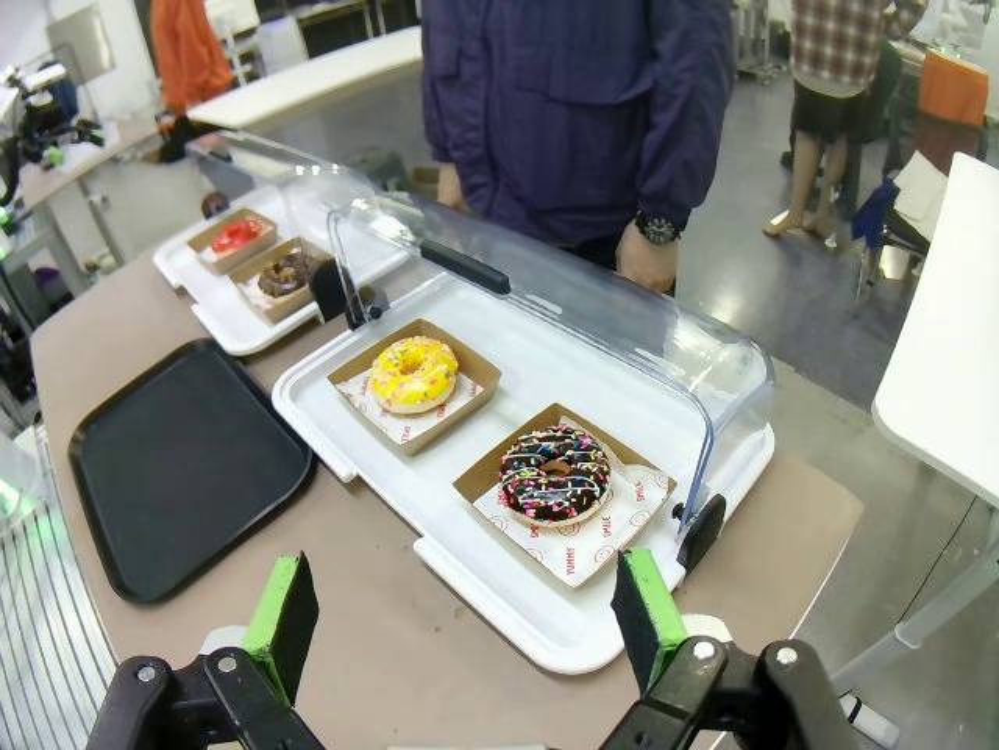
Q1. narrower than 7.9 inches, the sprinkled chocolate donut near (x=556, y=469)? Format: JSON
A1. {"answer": true}

